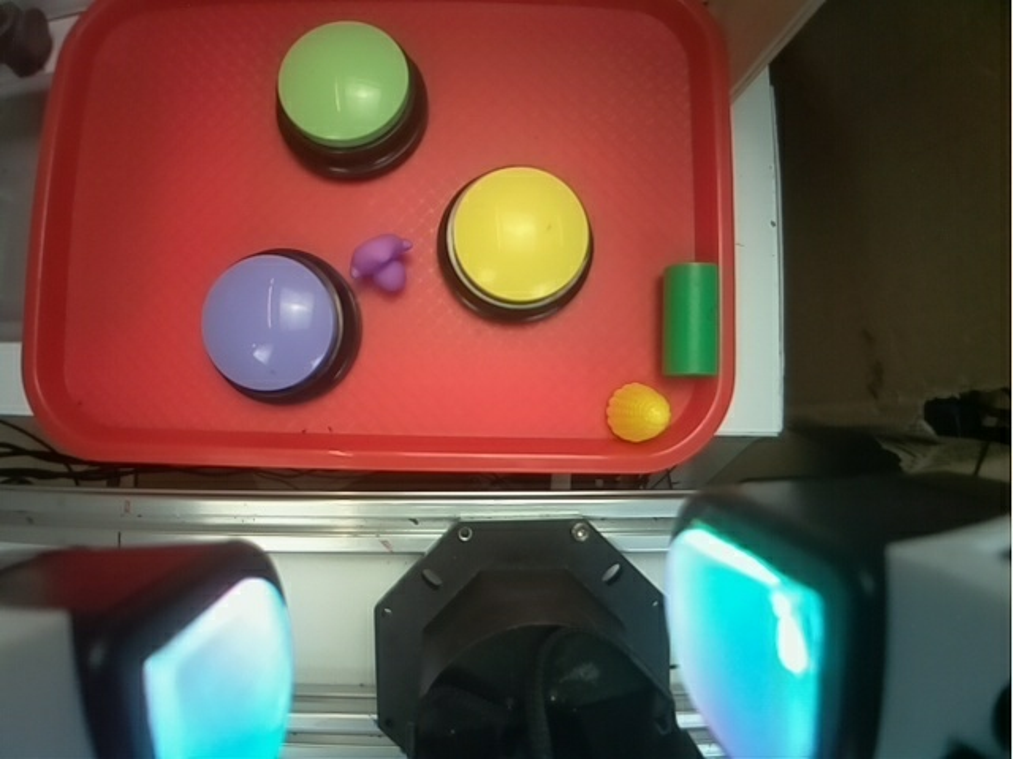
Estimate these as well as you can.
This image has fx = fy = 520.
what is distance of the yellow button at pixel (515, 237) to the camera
Along the camera's viewing axis, the yellow button at pixel (515, 237) is 26.6 cm out.

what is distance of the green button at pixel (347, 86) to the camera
Along the camera's viewing axis, the green button at pixel (347, 86) is 26.9 cm out.

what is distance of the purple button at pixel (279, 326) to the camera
Along the camera's viewing axis, the purple button at pixel (279, 326) is 26.5 cm out.

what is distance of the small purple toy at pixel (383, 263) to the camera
Along the camera's viewing axis, the small purple toy at pixel (383, 263) is 27.2 cm out.

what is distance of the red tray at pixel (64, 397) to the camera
Along the camera's viewing axis, the red tray at pixel (64, 397) is 28.4 cm out.

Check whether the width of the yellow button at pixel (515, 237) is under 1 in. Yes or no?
No

